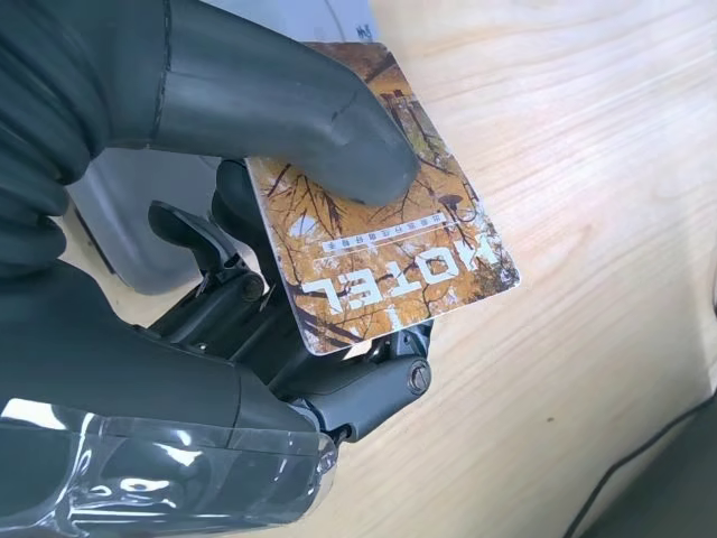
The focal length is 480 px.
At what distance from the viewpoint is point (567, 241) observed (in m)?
0.315

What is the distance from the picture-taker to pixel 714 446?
1.195 ft

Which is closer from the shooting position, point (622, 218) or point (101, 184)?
point (101, 184)

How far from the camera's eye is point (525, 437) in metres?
0.319

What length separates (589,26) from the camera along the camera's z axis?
11.75 inches

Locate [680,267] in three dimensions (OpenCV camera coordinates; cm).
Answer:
(27.4, -0.1, 38.9)

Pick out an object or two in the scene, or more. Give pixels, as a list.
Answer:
- card [397, 240]

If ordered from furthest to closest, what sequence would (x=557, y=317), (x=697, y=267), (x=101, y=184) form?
(x=697, y=267)
(x=557, y=317)
(x=101, y=184)

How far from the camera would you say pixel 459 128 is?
10.27 inches

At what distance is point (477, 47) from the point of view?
259mm

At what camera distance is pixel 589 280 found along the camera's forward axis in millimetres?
332

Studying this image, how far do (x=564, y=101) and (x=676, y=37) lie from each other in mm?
135

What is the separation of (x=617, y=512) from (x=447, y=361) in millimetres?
220

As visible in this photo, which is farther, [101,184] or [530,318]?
[530,318]

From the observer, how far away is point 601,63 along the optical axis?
0.309 metres

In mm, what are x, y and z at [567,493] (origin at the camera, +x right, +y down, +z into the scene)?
(158, 170, 350)

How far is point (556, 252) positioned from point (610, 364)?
11.6 cm

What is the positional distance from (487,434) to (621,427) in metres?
0.152
